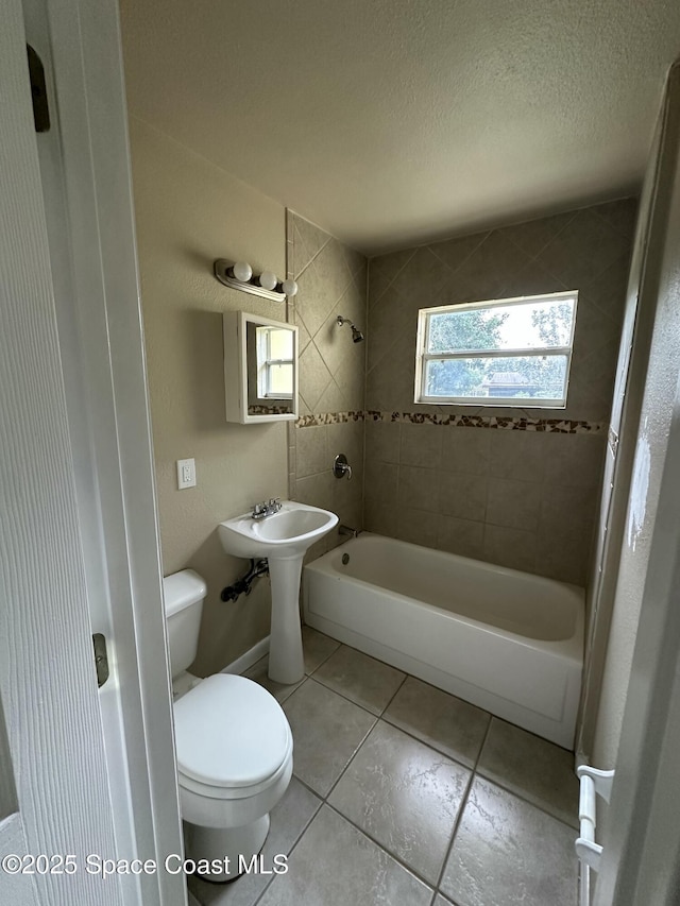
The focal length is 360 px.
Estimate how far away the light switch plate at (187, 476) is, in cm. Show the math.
Endpoints: (185, 459), (187, 489)
Actual size: about 13.4 cm
Apparent size = sqrt((187 - 185)^2 + (489 - 459)^2) = 30 px
Depth = focal length * actual size / apparent size = 360 * 13.4 / 30 = 160.8 cm
